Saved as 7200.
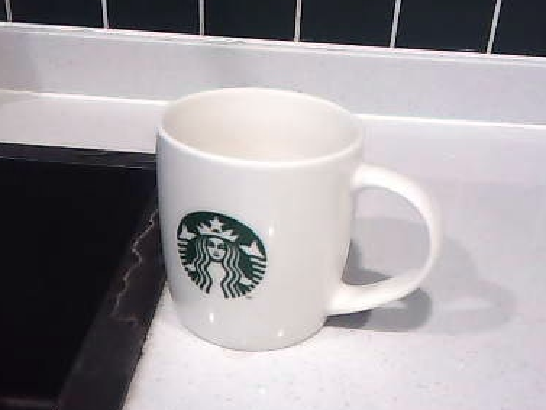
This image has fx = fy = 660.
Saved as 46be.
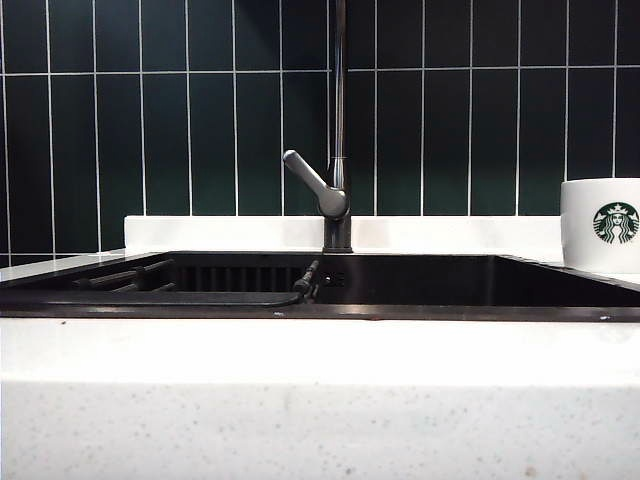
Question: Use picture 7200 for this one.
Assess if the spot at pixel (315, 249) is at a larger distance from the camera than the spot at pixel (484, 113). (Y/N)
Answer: N

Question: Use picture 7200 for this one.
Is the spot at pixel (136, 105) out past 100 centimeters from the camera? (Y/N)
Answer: N

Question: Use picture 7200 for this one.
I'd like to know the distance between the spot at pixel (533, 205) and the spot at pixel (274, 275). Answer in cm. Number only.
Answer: 23.2

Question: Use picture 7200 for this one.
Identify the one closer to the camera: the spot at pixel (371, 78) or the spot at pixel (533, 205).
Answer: spot at pixel (533, 205)

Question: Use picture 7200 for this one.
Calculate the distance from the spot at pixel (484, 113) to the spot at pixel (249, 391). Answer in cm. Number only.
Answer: 36.3

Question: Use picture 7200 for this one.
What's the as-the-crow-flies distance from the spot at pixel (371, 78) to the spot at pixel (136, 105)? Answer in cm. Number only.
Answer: 19.3

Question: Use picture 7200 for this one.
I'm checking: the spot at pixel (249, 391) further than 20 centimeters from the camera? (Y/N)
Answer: Y

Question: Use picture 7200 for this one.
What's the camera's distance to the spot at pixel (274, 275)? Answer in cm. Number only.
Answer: 26.1

